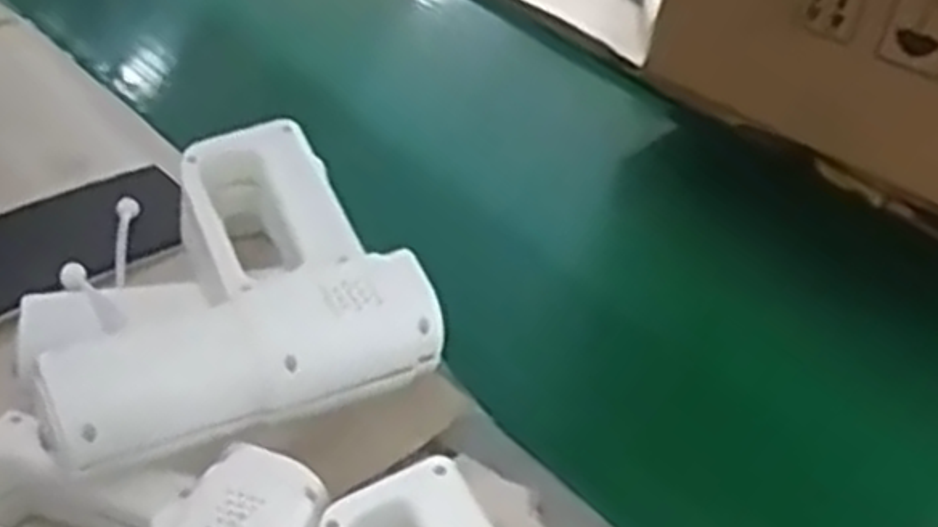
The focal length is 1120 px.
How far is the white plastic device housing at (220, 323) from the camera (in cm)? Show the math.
Endpoints: (22, 382), (412, 254)
Actual span ≈ 22.7 cm
Span in the image = √((412 - 22)² + (382 - 254)²) = 410 px
Distance from the camera = focal length · actual span / span in the image = 1120 · 22.7 / 410 = 62.0 cm
